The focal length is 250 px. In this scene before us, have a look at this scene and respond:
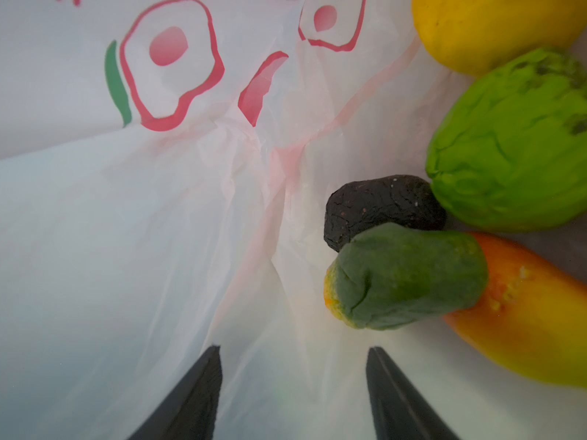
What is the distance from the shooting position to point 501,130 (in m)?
0.094

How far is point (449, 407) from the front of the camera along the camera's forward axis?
15.0 cm

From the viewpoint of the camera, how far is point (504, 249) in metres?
0.109

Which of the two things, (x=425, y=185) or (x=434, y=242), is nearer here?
(x=434, y=242)

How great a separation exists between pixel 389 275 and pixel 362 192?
68 millimetres

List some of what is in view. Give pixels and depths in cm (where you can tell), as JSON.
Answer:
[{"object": "fruits", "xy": [532, 141], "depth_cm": 8.8}, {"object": "plastic bag", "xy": [113, 227]}]

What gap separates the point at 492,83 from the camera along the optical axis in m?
0.100

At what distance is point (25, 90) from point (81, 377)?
329 mm

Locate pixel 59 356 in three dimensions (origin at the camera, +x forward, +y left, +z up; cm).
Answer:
(31.7, 29.8, -16.3)

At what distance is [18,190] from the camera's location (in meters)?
0.346

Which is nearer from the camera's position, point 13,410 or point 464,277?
point 464,277

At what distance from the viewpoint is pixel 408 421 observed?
62 mm

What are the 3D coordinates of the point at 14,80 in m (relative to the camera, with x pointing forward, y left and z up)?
(0.289, 0.323, 0.151)

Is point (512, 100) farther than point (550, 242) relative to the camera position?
No

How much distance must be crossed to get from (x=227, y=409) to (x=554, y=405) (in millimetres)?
235

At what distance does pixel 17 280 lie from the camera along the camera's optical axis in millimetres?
362

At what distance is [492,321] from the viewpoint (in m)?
0.105

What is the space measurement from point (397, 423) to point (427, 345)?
11.3cm
